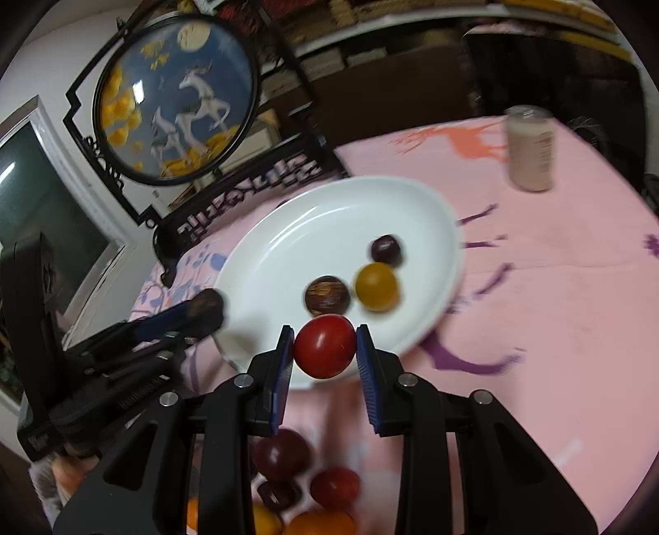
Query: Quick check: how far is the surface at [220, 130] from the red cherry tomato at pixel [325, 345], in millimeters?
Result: 378 mm.
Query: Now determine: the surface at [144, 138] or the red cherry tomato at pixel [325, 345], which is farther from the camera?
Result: The surface at [144, 138].
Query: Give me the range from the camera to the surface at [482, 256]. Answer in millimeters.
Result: 194 mm.
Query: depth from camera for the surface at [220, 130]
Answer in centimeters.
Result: 33.4 cm.
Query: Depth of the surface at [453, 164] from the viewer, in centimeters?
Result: 30.4 cm.
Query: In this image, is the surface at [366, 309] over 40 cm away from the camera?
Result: No.
